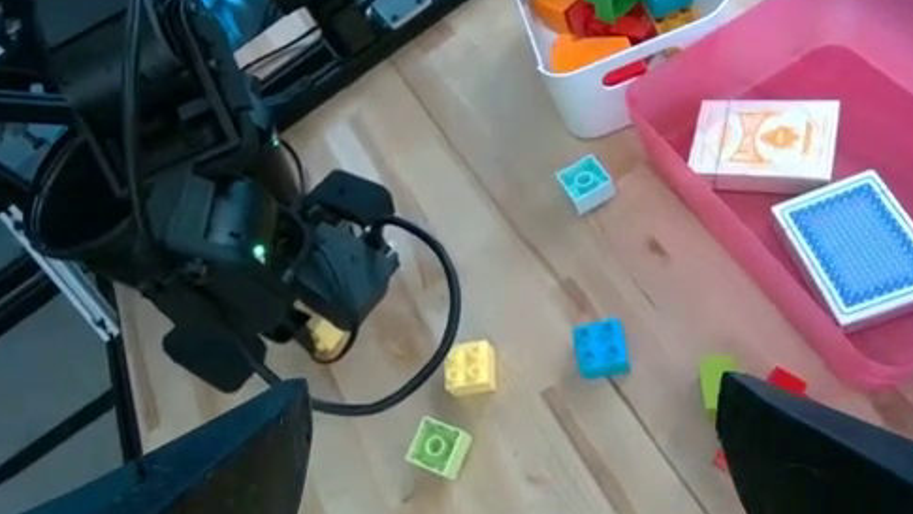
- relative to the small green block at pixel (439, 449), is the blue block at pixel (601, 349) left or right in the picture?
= right
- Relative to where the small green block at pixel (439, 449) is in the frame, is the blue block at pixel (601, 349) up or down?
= up
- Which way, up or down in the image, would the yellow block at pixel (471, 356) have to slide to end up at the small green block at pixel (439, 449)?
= down
